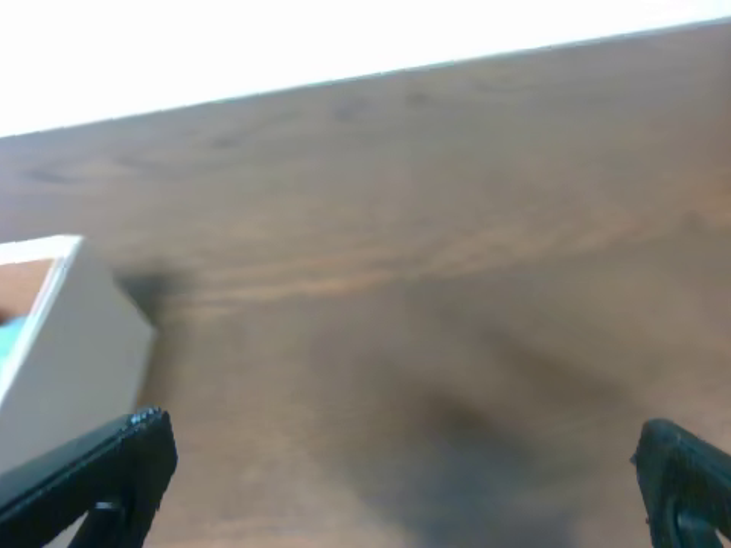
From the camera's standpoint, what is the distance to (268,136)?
0.54 m

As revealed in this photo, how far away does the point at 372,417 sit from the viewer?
0.31 meters

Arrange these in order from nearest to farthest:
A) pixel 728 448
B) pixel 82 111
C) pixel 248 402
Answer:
pixel 728 448 < pixel 248 402 < pixel 82 111

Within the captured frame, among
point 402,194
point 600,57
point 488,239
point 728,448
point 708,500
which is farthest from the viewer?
point 600,57

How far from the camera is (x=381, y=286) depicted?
14.91 inches

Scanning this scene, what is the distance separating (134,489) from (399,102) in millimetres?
526

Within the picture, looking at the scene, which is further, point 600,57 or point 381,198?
point 600,57

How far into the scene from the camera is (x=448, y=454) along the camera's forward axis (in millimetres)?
286

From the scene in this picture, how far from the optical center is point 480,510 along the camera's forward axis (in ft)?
0.86

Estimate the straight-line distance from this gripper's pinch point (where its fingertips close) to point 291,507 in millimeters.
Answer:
215

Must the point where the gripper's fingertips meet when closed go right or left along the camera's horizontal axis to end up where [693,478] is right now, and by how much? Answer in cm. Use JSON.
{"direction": "right", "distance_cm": 4.5}

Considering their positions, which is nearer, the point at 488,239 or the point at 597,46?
the point at 488,239

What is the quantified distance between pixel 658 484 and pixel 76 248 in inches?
12.51

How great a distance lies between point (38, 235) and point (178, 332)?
0.21 metres

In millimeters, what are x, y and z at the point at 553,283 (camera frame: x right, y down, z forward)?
(139, 7, 356)

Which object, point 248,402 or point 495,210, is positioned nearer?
point 248,402

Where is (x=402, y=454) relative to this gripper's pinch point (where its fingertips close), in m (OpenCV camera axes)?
(0.016, 0.072, 0.196)

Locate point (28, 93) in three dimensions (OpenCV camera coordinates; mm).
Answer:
(-389, -209, 595)

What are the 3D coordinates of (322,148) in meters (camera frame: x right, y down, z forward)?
(-0.044, -0.130, 0.514)

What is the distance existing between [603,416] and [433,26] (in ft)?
1.57

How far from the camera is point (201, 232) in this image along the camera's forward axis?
0.45 meters

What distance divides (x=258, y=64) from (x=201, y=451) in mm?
454

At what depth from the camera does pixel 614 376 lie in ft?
0.99

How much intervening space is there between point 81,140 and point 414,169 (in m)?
0.40

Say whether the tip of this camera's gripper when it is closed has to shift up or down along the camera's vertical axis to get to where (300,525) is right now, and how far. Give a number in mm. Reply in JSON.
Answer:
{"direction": "down", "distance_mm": 104}

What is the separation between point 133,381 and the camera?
0.35 meters

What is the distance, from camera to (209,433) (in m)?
0.32
